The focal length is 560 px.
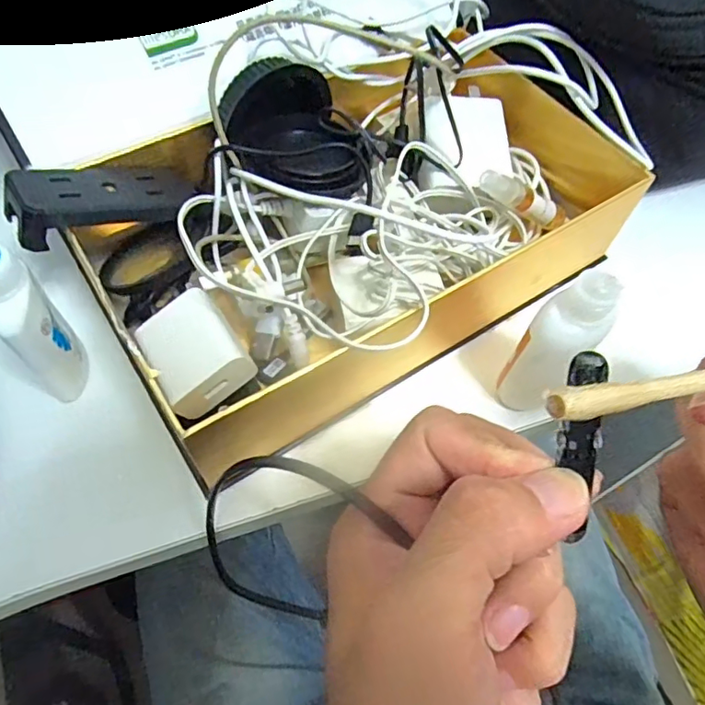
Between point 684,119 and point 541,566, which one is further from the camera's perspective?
point 684,119

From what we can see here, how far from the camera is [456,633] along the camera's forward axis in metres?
0.12

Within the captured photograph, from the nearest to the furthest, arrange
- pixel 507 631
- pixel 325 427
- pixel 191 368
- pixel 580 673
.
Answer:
pixel 507 631, pixel 191 368, pixel 325 427, pixel 580 673

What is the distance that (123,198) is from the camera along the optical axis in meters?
0.25

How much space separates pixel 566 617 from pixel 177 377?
0.549ft

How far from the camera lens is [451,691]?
0.12 metres

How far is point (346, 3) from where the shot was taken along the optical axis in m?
0.29

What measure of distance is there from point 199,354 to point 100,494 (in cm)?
9.3

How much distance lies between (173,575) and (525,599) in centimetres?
39.6

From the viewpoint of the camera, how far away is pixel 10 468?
24.4cm

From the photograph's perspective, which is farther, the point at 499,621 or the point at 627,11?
the point at 627,11

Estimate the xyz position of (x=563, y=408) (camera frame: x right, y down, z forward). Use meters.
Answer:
(0.049, 0.013, 0.130)

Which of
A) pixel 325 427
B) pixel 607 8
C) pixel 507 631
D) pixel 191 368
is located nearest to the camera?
pixel 507 631

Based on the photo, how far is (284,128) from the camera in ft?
0.89

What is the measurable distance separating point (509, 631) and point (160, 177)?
0.24m

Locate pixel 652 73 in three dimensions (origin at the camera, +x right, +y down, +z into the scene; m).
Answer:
(0.154, -0.143, 0.286)

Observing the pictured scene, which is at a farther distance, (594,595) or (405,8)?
(594,595)

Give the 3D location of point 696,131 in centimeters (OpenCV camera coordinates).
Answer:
(18.0, -11.6, 29.2)

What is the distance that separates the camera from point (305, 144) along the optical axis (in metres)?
0.27

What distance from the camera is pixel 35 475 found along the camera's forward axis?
0.818ft

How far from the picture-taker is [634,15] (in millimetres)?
278

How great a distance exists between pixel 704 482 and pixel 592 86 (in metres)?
0.22

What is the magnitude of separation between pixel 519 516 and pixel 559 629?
0.06 metres
